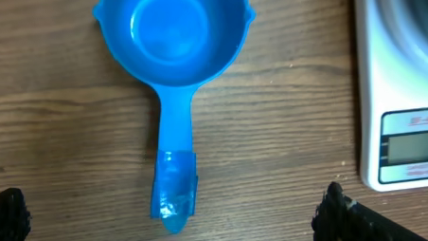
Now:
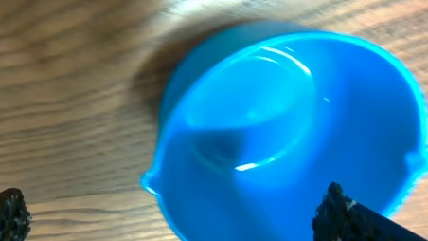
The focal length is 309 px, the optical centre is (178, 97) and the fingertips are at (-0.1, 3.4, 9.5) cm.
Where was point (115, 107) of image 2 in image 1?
[88, 23]
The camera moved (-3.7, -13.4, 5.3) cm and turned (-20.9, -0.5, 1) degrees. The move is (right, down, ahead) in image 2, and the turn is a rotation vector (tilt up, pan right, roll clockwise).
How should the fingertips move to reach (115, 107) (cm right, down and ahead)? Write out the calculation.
Match in image 1: (88, 23)
Lens distortion: small
Corrected for the turn = (88, 23) rotated by (20.9, 0.5, -1) degrees = (73, -112)
Shift in y = -112 − 107 = -219 px
Pixels from centre = -112 − 97 = -209 px
Depth = (focal length × move down − pixels from centre × move ahead) ÷ shift = (309 × (-13.4) − (-209) × 5.3) ÷ (-219) = (-4140.6 − (-1107.7)) ÷ (-219) = -3032.9 ÷ (-219) = 13.8 cm
Right of the camera = (x − centre x) × depth ÷ focal length = (115 − 178) × 13.8 ÷ 309 = -2.8 cm
Down from the camera = (y − centre y) × depth ÷ focal length = (107 − 97) × 13.8 ÷ 309 = 0.4 cm
From the fingertips = (right, down, depth) − fingertips = (-2.8, 0.4, 13.8) − (-0.1, 3.4, 9.5) = (-2.7, -3.0, 4.3) cm
Would the fingertips close on that exact spot? no
